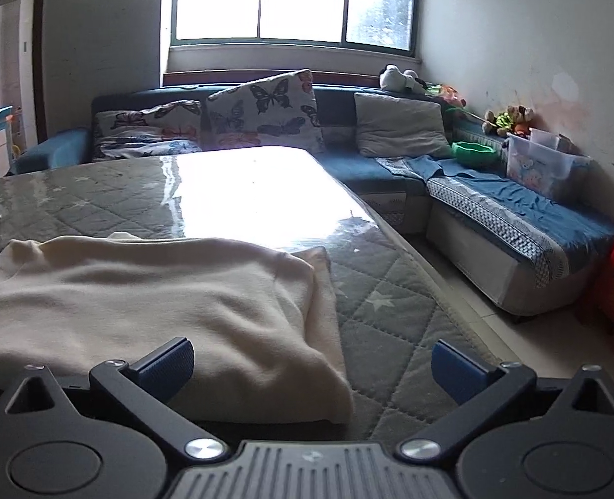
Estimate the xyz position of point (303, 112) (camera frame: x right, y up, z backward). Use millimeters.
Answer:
(-22, 774, -1973)

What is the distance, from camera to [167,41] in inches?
80.81

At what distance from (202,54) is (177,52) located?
196mm

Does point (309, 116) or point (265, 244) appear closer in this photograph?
point (265, 244)

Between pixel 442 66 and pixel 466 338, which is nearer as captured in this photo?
pixel 466 338

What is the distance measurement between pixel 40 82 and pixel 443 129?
8.516 feet

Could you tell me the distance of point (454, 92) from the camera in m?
2.319

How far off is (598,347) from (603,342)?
0.065 m

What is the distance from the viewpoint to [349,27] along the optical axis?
2662mm

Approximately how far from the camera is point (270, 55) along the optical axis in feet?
8.287

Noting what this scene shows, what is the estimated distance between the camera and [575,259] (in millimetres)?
1067

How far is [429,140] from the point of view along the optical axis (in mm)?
2053

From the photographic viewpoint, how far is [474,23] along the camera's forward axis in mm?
2041

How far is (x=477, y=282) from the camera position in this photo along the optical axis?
143.4 centimetres

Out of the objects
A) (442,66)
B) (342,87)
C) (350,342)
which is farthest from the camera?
(442,66)

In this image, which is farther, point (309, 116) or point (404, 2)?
point (404, 2)

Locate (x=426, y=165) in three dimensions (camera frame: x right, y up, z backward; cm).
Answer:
(62.4, 44.1, -181.8)

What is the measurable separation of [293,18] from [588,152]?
2.344 m

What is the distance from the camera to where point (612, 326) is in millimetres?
1196

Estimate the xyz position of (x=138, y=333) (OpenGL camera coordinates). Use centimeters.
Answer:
(-9.1, -4.5, -17.9)

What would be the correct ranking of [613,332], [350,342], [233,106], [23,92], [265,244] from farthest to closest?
1. [23,92]
2. [233,106]
3. [613,332]
4. [265,244]
5. [350,342]

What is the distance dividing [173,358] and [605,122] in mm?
2007

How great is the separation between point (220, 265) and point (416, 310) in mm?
140
